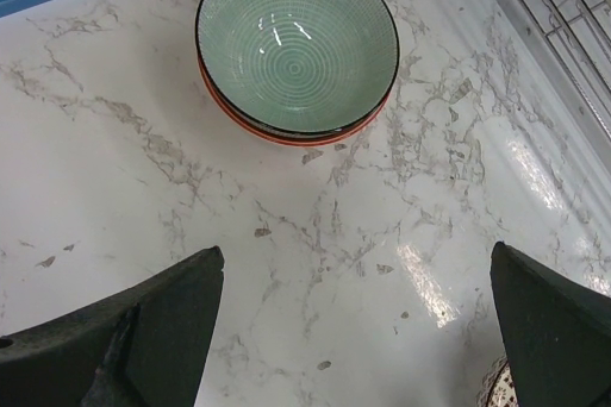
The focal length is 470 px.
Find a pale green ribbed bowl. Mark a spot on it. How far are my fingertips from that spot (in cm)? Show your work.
Where the fingertips would meet: pixel (355, 257), depth ≈ 14.9 cm
Pale green ribbed bowl: pixel (299, 42), depth ≈ 30.0 cm
Forward = object depth − fingertip depth = 30.0 − 14.9 = 15.1 cm
Right of the fingertips ≈ -3.8 cm
Down from the fingertips ≈ -12.0 cm
Total distance = √(forward² + right² + down²) = √(15.1² + (-3.8)² + (-12.0)²) = 19.7 cm
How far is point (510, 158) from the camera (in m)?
0.355
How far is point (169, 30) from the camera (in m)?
0.316
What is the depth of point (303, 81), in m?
0.300
